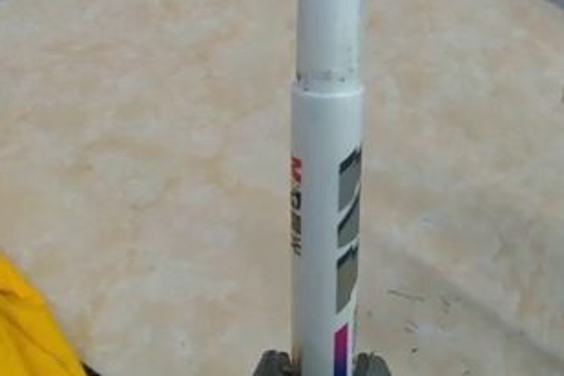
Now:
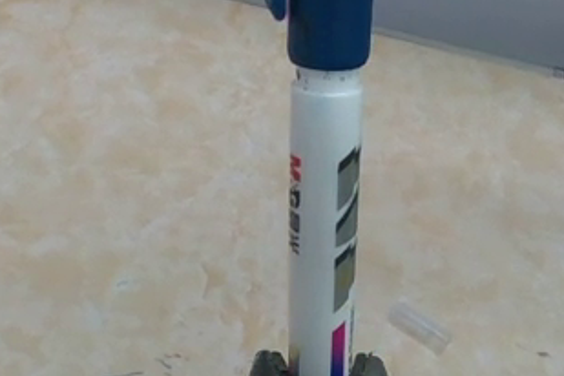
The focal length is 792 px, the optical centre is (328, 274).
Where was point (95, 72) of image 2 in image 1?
[448, 38]
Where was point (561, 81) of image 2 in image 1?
out of view
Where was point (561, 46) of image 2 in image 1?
out of view
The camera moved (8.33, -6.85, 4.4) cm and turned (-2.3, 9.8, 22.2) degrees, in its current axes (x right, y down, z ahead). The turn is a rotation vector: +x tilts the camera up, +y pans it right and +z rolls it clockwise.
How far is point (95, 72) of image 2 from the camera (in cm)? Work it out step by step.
Match in image 1: (448, 38)
Lens distortion: small
Corrected for the turn = (448, 38) rotated by (2.3, -9.8, -22.2) degrees = (211, 2)
Disparity in x = 211 - 95 = 116 px
Pixels from centre = 211 - 328 = -117 px
Depth = (focal length · move right - pixels from centre · move ahead) / disparity = (792 · 8.33 - (-117) · 4.4) / 116 = (6597.36 - (-514.8)) / 116 = 7112.16 / 116 = 61.3 cm
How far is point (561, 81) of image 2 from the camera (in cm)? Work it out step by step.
Match in image 1: out of view, so can't triangulate
Depth ≈ 67.4 cm
